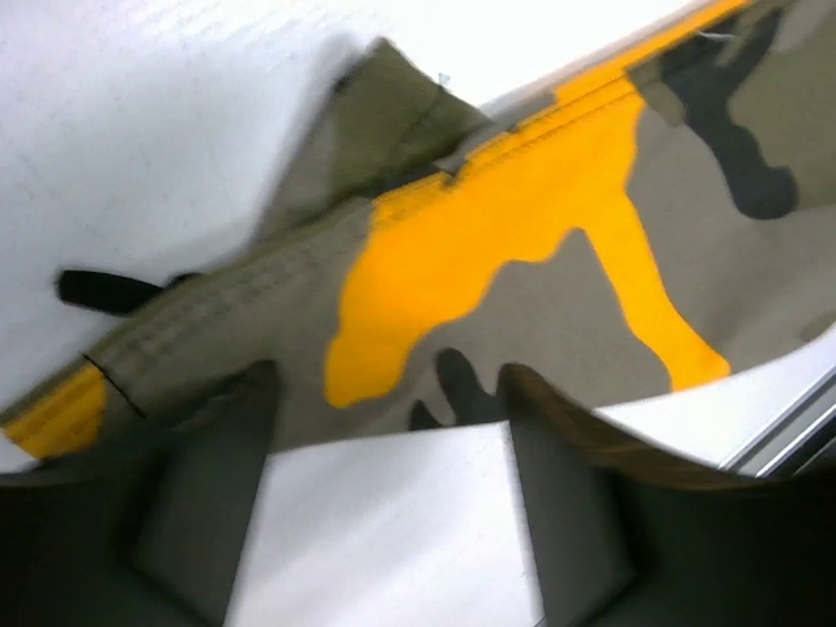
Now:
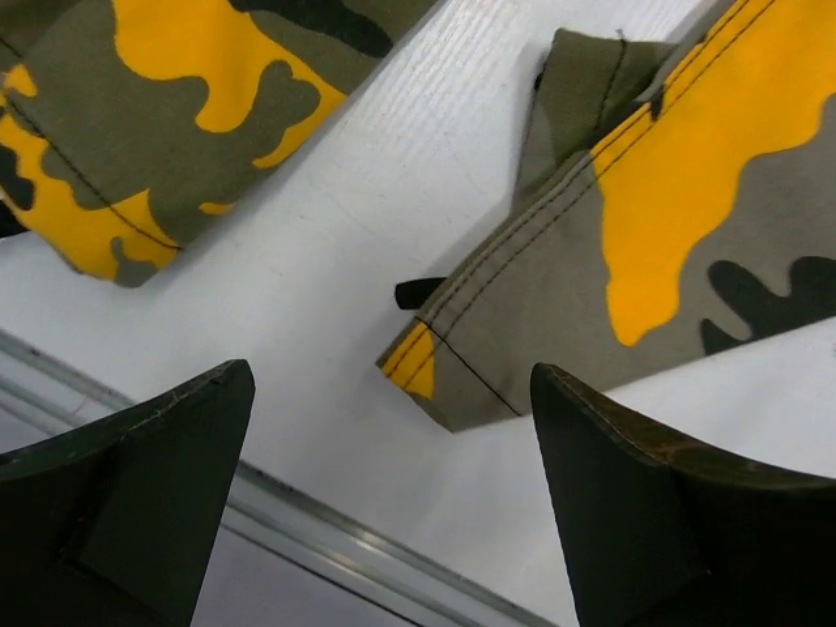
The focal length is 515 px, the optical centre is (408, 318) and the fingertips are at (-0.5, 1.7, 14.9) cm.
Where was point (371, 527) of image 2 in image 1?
out of view
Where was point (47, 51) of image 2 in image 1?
out of view
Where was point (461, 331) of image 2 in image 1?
[151, 381]
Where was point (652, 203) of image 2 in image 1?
[412, 275]
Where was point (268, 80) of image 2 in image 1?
out of view
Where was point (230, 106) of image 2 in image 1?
out of view
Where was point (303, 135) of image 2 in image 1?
out of view
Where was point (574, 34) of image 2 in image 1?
[395, 53]
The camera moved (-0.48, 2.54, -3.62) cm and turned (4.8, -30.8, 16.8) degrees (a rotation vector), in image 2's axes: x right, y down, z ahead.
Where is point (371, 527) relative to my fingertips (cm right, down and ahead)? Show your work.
Same point in image 1: out of view, so can't triangulate
Depth ≈ 20.4 cm
Right of the camera = (x - centre x) × depth / focal length = (371 - 408) × 20.4 / 515 = -1.5 cm
Down from the camera = (y - centre y) × depth / focal length = (527 - 318) × 20.4 / 515 = 8.3 cm
From the fingertips = (right, down, depth) - fingertips = (-1.5, 8.3, 20.4) - (-0.5, 1.7, 14.9) = (-1.0, 6.6, 5.5) cm
Is that point where the fingertips would close? no
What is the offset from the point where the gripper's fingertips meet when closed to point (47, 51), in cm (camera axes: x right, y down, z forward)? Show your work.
Same point in image 1: out of view, so can't triangulate
Depth ≈ 13.8 cm
Right of the camera ≈ -9.8 cm
Down from the camera ≈ -7.3 cm
From the fingertips = (right, down, depth) - fingertips = (-9.8, -7.3, 13.8) - (-0.5, 1.7, 14.9) = (-9.3, -9.0, -1.1) cm
Is that point where the fingertips would close? no
